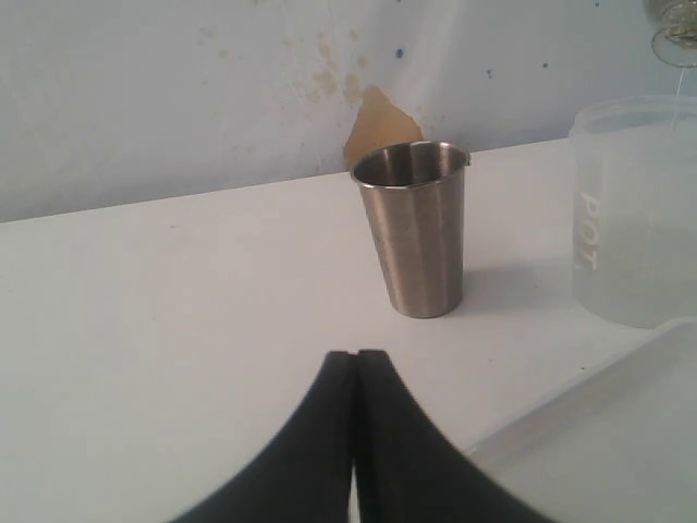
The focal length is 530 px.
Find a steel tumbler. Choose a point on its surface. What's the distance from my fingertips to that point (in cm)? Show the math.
Where the fingertips would meet: pixel (354, 380), depth ~ 12.0 cm
Steel tumbler: pixel (414, 234), depth ~ 39.3 cm
Ahead = object depth - fingertip depth = 39.3 - 12.0 = 27.3 cm
Right of the fingertips ~ 4.8 cm
Down from the fingertips ~ -3.4 cm
Distance = sqrt(ahead**2 + right**2 + down**2) = sqrt(27.3**2 + 4.8**2 + (-3.4)**2) = 27.9 cm
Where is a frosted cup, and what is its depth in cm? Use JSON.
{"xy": [635, 218], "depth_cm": 34.8}
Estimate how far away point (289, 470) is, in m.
0.071
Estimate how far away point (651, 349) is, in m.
0.373
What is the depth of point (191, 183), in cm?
81.7
